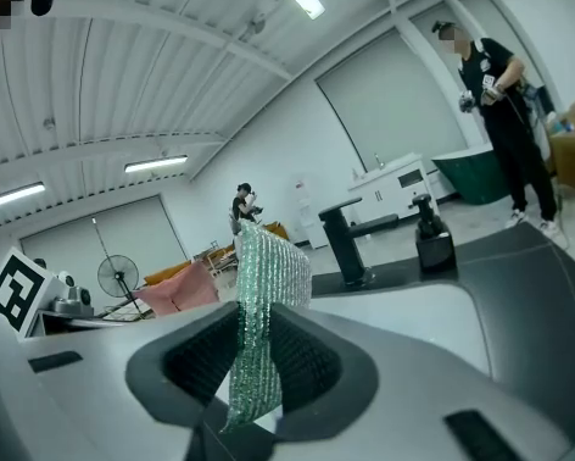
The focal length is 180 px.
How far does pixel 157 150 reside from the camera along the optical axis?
2.35 m

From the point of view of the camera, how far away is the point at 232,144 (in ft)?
11.73

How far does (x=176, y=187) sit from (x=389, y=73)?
5.12 m

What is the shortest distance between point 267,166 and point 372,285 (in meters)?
3.34

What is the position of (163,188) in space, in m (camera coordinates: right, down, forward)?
(-3.154, -1.067, 3.978)

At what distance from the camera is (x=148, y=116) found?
1.77 m

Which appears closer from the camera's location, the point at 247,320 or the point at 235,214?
the point at 247,320

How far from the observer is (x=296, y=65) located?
7.353ft

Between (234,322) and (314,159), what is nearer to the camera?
(234,322)

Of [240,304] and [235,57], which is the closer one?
[240,304]

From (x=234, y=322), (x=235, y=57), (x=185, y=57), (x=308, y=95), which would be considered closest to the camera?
(x=234, y=322)

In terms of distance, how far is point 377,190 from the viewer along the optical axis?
7.346ft

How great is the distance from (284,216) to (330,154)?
4.713ft

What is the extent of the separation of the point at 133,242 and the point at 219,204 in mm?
2298

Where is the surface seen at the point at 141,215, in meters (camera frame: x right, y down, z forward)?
(-3.463, -0.324, 3.556)

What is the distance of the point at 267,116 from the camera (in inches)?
118.74

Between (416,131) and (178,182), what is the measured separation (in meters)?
5.21

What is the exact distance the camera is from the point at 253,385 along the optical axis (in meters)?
0.09

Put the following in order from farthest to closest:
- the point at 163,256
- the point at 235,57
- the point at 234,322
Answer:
the point at 163,256 > the point at 235,57 > the point at 234,322

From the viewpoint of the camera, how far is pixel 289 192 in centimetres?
336.3

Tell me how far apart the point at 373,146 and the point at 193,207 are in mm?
4381

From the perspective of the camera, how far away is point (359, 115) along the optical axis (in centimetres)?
245.3

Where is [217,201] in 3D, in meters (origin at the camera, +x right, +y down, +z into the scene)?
(-1.752, -0.718, 4.358)
